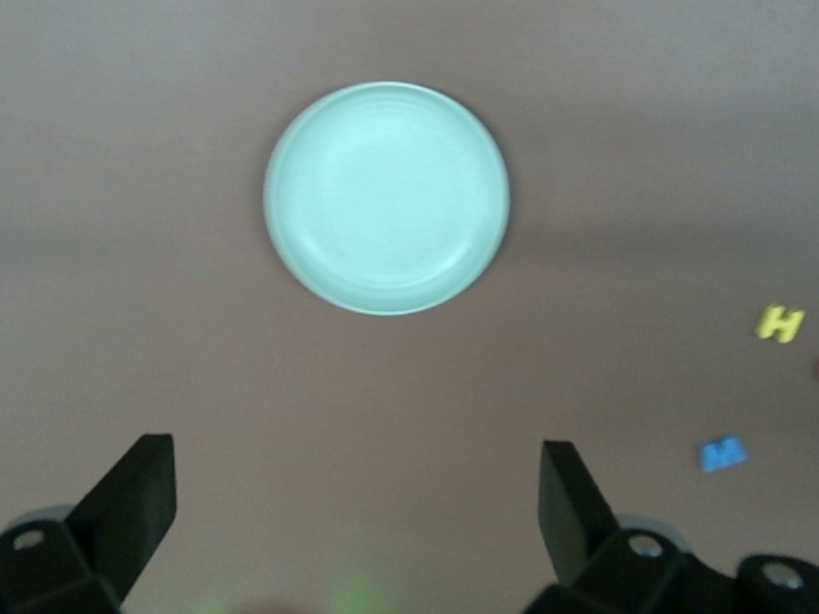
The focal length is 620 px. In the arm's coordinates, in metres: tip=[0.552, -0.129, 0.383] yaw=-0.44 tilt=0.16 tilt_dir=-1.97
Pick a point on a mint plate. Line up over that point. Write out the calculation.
Mint plate: at (385, 196)
Where the gripper would land: (382, 199)
Error right in the image: about 0.002 m
Error up in the image: about 0.002 m
Image right, in the arm's axes = (cos(yaw), sin(yaw)) = (cos(-0.44), sin(-0.44)) = (0.905, -0.426)
Image up, in the arm's axes = (-sin(yaw), cos(yaw)) = (0.426, 0.905)
Move = error right * image right + error up * image up = 0.002 * (0.905, -0.426) + 0.002 * (0.426, 0.905) = (0.003, 0.001) m
Goal = tip + move = (0.552, -0.129) + (0.003, 0.001) = (0.555, -0.128) m
Length of the move = sqrt(0.003^2 + 0.001^2) = 0.003 m
Already lined up (within 0.02 m)? 0.003 < 0.02, so yes
